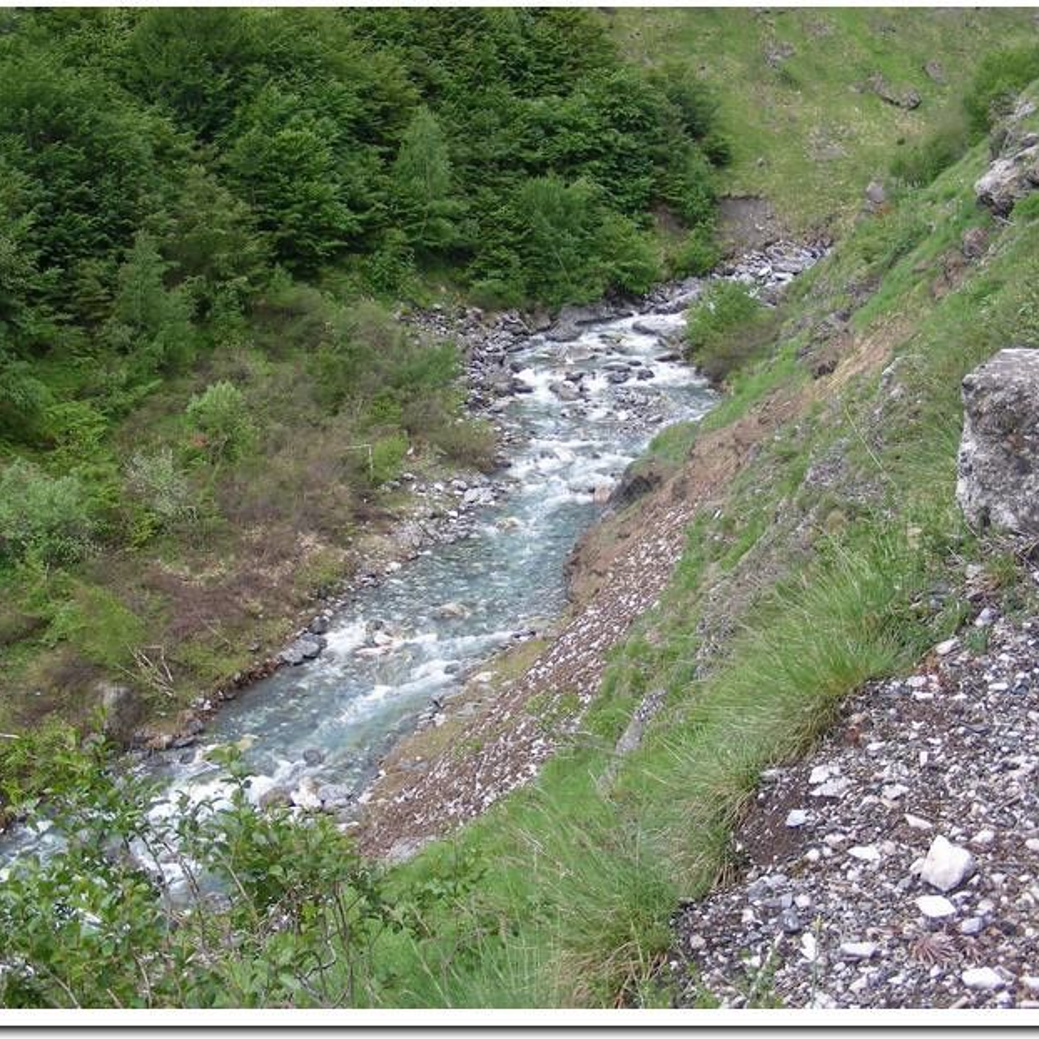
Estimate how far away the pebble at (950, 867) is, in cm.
500.0
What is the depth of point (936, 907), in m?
4.883
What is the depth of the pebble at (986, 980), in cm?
445.7
